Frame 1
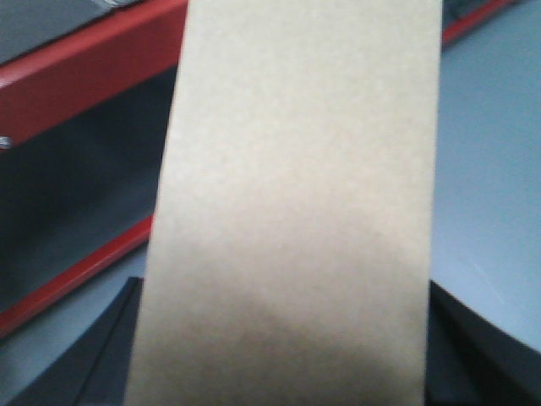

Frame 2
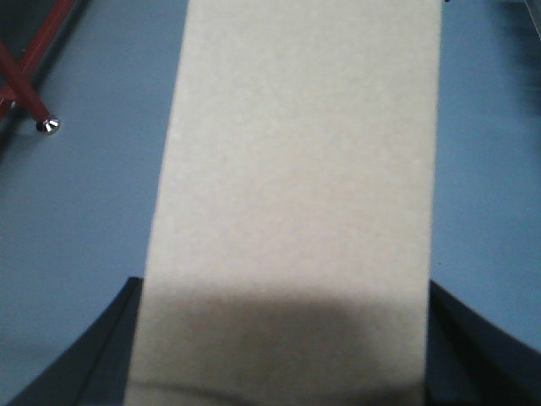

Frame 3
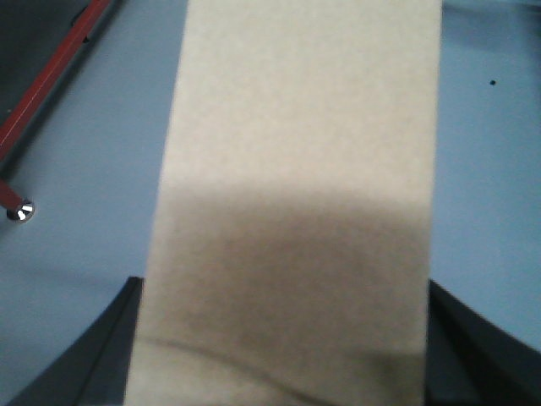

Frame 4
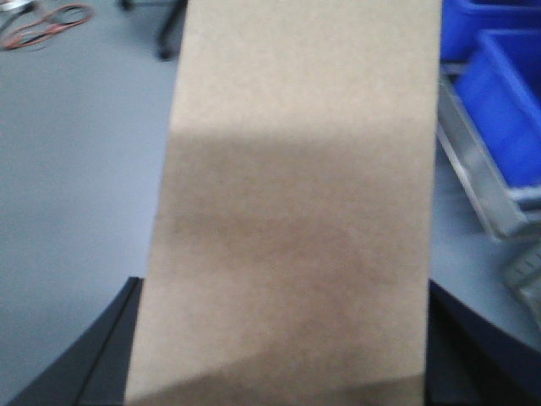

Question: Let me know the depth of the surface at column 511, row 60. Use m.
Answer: 1.021

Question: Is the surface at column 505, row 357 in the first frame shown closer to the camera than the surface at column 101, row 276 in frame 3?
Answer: yes

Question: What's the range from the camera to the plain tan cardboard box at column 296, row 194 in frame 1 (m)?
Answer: 0.085

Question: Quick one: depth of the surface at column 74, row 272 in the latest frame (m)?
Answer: 1.136

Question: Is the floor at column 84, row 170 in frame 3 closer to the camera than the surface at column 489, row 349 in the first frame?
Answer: no

